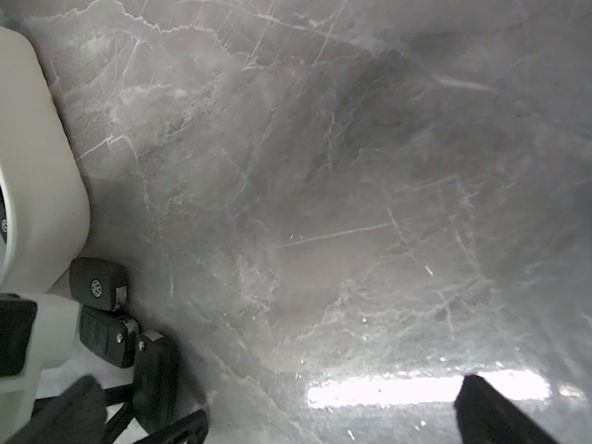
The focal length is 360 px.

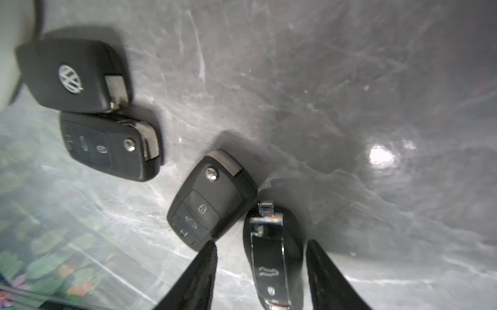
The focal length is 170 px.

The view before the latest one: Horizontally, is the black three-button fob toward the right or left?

Left.

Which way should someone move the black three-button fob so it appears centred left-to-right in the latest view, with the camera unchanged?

Right.

